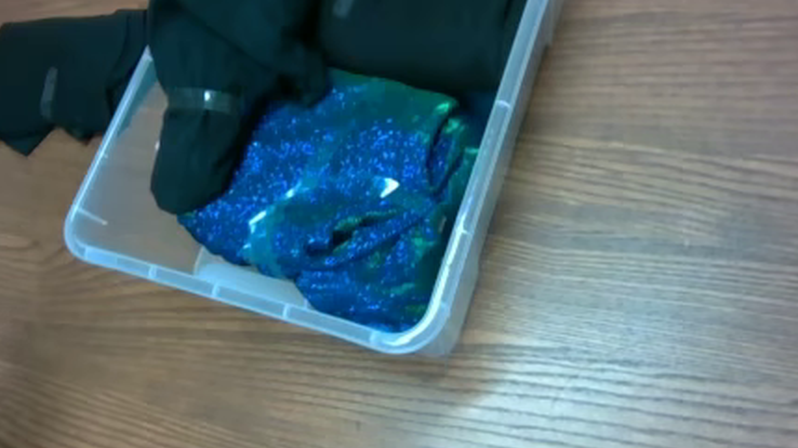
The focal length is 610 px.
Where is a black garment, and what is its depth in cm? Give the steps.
Position in the image: (60, 60)
Edges: (28, 153), (75, 20)
Size in pixels = √((75 - 28)² + (153 - 20)²) = 141 px
Physical size ≈ 15.0 cm
Depth = focal length · physical size / size in pixels = 610 · 15.0 / 141 = 64.9 cm
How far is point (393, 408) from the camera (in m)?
0.450
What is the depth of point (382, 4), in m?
0.420
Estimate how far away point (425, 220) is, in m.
0.380
